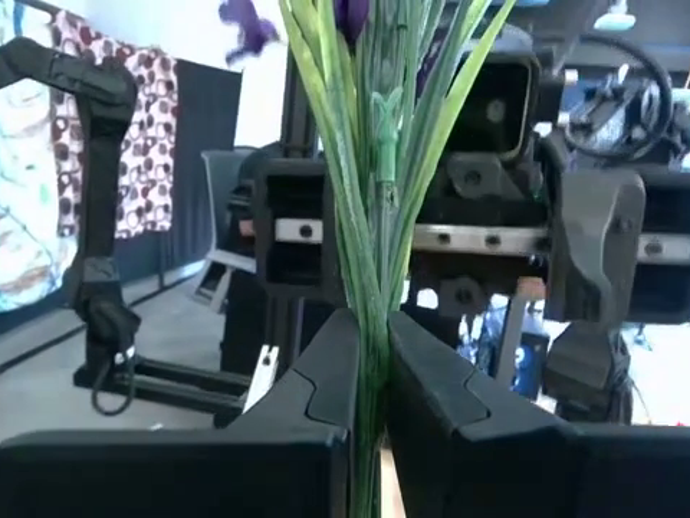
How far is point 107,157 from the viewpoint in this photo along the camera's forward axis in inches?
24.02

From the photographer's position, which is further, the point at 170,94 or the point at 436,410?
the point at 170,94

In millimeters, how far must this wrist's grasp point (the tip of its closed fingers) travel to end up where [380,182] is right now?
36

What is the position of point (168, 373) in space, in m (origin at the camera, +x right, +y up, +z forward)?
(-0.247, -0.160, 0.647)

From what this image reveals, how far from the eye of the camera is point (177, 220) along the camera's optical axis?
11.981ft

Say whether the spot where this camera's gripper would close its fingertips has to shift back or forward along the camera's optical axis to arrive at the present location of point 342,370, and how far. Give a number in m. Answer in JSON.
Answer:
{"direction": "back", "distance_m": 0.035}

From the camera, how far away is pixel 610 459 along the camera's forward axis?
0.036 metres

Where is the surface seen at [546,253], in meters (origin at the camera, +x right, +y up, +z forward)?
(0.082, 0.002, 0.191)

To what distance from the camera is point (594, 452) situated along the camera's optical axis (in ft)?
0.117

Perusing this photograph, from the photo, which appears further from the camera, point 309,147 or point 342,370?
point 309,147

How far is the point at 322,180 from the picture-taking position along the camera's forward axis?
0.683 ft

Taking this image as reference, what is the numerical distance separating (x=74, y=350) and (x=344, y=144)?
270.1 centimetres

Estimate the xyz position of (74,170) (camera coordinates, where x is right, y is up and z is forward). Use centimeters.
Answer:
(-159.0, 51.9, 267.2)

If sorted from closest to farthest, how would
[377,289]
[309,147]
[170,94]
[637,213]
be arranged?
1. [377,289]
2. [637,213]
3. [309,147]
4. [170,94]

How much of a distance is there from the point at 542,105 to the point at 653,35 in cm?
469.8

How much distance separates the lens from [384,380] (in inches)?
3.71

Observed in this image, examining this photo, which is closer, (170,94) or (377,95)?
(377,95)

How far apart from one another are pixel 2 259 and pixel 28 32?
3.796ft

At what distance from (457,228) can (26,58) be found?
0.600 m

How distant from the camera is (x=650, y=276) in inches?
7.62

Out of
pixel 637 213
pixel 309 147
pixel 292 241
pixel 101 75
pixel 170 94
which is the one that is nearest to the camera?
pixel 637 213

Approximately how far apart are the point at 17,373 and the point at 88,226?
197.5cm

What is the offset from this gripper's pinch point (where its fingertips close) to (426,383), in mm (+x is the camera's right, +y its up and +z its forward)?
(5, -1, -39)

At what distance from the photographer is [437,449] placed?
6.6 cm

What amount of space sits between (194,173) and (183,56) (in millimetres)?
891

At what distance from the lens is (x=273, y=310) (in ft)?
1.793

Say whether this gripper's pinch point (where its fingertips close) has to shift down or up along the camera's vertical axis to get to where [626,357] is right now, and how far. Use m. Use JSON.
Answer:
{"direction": "down", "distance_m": 0.087}
